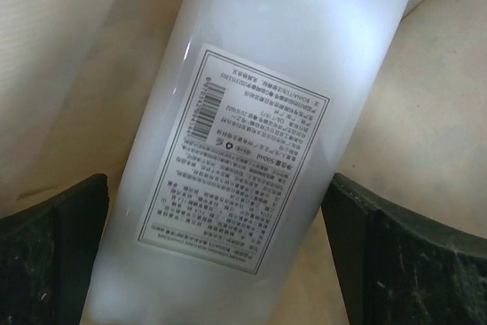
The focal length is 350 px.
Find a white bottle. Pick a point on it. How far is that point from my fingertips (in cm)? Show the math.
Where the fingertips would meet: pixel (214, 178), depth ≈ 14.9 cm
White bottle: pixel (291, 14), depth ≈ 11.3 cm
Forward = object depth - fingertip depth = 11.3 - 14.9 = -3.6 cm
Right of the fingertips ≈ 2.7 cm
Down from the fingertips ≈ -5.8 cm
Total distance = sqrt(forward^2 + right^2 + down^2) = sqrt((-3.6)^2 + 2.7^2 + (-5.8)^2) = 7.3 cm
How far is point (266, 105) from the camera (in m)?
0.119
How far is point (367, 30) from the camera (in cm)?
11.8
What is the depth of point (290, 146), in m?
0.123
